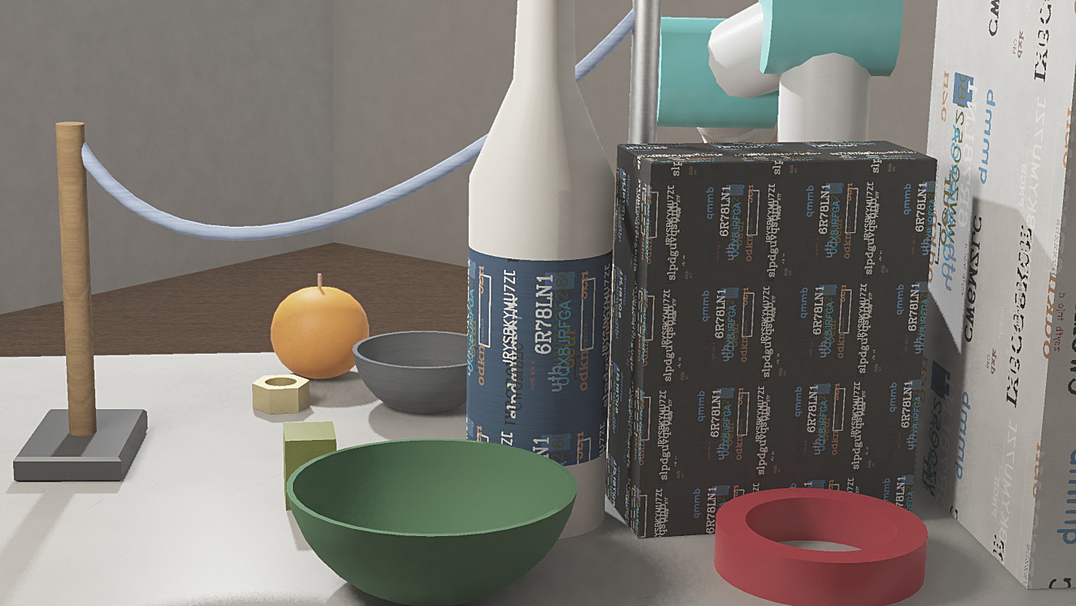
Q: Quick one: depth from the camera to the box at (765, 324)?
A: Around 90.5 cm
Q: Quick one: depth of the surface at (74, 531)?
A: Around 91.1 cm
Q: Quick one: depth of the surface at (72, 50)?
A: Around 462.0 cm
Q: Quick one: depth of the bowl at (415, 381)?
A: Around 109.4 cm
